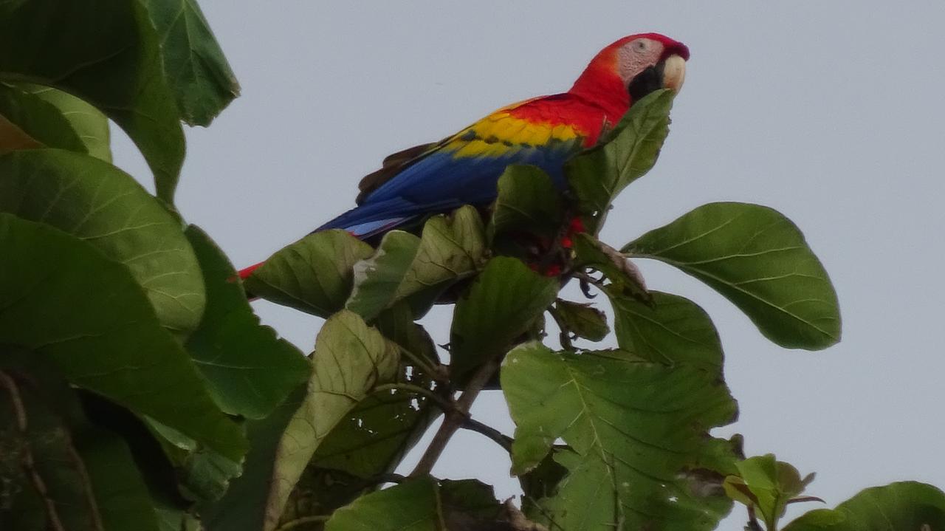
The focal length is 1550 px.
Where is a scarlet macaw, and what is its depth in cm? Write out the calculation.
Pixel: (512, 139)
Opposite edges: (240, 275), (686, 48)
Size in the image = sqrt((686 - 240)**2 + (275 - 48)**2) = 500 px
Real size ~ 68.0 cm
Distance = focal length * real size / size in the image = 1550 * 68.0 / 500 = 210.8 cm
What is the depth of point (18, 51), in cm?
113.7
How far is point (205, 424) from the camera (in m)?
1.095
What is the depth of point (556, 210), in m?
1.400
